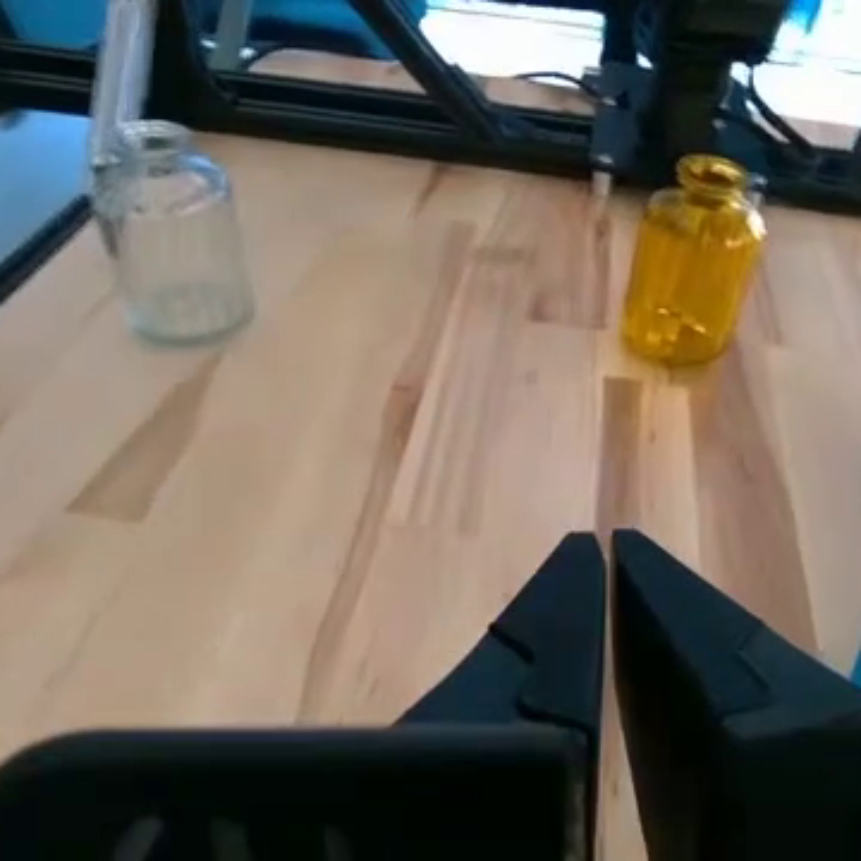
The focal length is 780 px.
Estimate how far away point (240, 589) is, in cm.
29.1
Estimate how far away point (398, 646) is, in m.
0.280
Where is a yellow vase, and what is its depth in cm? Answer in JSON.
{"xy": [704, 228], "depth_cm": 37.1}
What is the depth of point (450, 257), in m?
0.474
